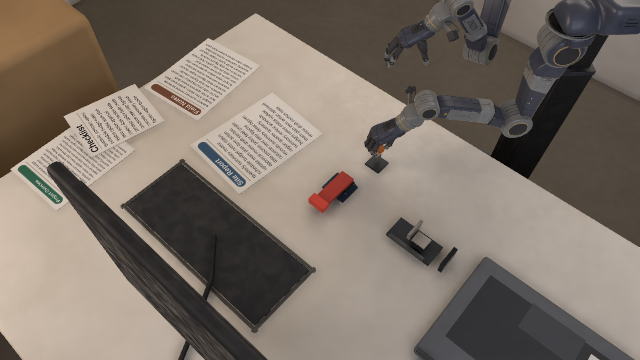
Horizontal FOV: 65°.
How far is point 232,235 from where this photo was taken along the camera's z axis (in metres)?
1.55

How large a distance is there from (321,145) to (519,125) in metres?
0.65

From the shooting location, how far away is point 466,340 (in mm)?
1359

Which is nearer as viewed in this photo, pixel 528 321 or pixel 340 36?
pixel 528 321

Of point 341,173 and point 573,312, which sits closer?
point 573,312

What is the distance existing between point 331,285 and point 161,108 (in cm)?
92.9

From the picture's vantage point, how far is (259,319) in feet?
4.60

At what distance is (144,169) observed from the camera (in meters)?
1.70

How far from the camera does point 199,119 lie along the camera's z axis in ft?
5.98

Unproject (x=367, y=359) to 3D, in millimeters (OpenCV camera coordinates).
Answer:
(128, 483, 1349)

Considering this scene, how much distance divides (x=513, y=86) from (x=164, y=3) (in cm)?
234.2

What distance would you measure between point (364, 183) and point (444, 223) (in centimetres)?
29.0

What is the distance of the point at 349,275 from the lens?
1487mm

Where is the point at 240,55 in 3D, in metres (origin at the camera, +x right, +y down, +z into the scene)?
(-0.320, -0.501, 2.018)

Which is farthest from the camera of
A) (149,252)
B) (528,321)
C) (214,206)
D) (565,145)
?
(565,145)

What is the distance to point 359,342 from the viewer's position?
137.5 centimetres

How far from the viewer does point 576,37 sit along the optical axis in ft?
4.01

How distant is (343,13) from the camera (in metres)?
3.37

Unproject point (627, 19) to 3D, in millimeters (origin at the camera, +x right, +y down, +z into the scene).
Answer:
(725, -378, 1181)

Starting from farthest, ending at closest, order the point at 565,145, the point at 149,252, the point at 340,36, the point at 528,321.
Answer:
the point at 340,36 → the point at 565,145 → the point at 528,321 → the point at 149,252

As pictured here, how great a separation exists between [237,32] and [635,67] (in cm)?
226.0

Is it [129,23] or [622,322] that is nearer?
[622,322]

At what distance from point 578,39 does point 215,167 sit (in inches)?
44.67
